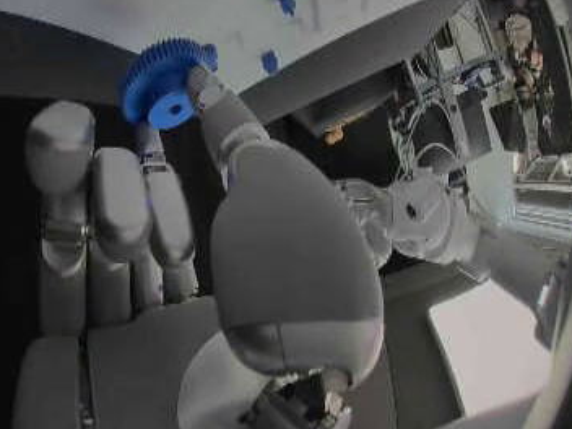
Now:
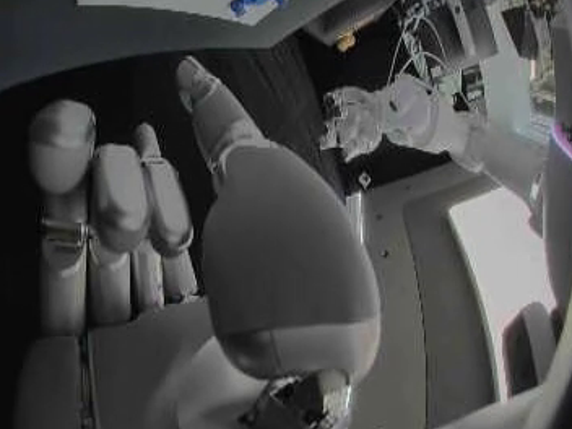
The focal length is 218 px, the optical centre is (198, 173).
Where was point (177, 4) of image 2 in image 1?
[104, 28]
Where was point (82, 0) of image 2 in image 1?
out of view
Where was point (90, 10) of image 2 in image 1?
out of view
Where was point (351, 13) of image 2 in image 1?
[344, 106]
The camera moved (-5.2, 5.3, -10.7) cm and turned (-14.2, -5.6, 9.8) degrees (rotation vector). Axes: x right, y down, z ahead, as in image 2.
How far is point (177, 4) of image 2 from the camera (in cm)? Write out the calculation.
Same point in image 1: (104, 28)
Lens distortion: too large to triangulate
Estimated depth ≈ 23.6 cm
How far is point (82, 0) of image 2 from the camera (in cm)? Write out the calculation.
Same point in image 1: out of view, so can't triangulate
Estimated depth ≈ 15.0 cm
